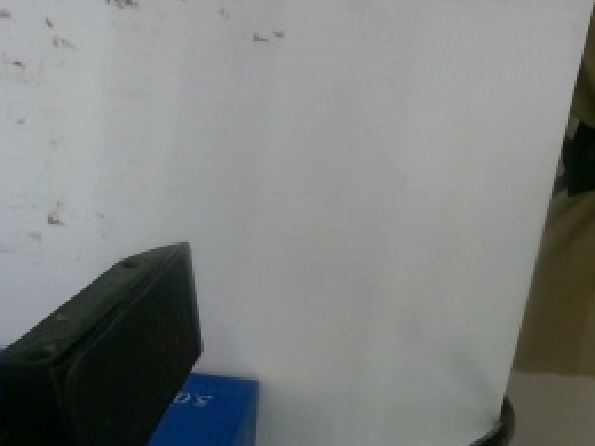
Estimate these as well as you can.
Pixel (x=410, y=19) and pixel (x=580, y=421): which of them is farther from the lens? Answer in JSON.
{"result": "pixel (x=580, y=421)"}

How much more distant than pixel (x=131, y=378) is pixel (x=516, y=245)? Report lengths in mm. Roughly is fine. Answer in JSON.
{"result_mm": 166}

distance camera pixel (x=358, y=33)
Report lengths in mm. Roughly is fine. Answer in JSON.
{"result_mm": 238}

Please report the distance between the lens and pixel (x=516, y=316). Report lengths in mm. Roughly is fine. Answer in JSON.
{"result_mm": 248}

Estimate the distance from the camera to pixel (x=310, y=62). Report lengths in mm. Roughly is fine. Answer in JSON.
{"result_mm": 243}

